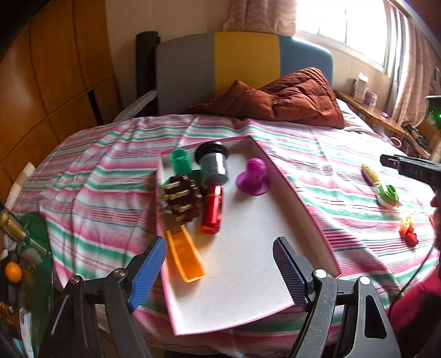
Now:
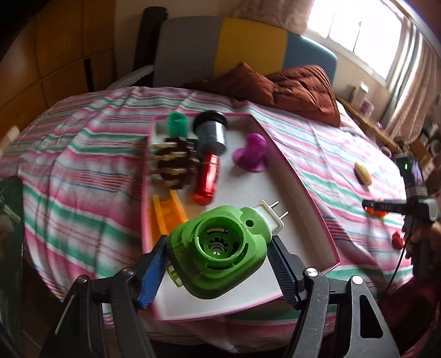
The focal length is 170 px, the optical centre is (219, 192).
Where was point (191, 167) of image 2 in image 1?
[195, 203]
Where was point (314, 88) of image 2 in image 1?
[313, 92]
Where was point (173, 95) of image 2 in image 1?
[177, 123]
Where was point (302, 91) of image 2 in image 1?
[301, 98]
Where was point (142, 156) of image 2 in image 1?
[153, 191]
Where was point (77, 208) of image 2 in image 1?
[101, 242]
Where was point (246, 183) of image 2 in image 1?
[250, 207]
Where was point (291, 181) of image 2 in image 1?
[293, 199]
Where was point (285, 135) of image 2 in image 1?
[287, 150]
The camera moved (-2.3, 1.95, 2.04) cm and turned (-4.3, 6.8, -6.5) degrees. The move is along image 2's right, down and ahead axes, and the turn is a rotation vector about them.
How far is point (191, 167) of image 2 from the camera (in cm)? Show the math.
In image 1: (195, 203)
Lens distortion: small
With the camera's turn undone = (195, 203) rotated by (4.3, -6.8, 6.5) degrees = (174, 186)
Disparity in y = 186 - 167 = 19 px
Pixels from centre = 186 - 192 = -6 px
Depth = (focal length * move down - pixels from centre * move ahead) / disparity = (170 * 1.95 - (-6) * 2.04) / 19 = (331.5 - (-12.24)) / 19 = 343.74 / 19 = 18.1 cm
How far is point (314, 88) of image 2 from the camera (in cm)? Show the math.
In image 1: (313, 92)
Lens distortion: too large to triangulate
Depth: about 47.2 cm
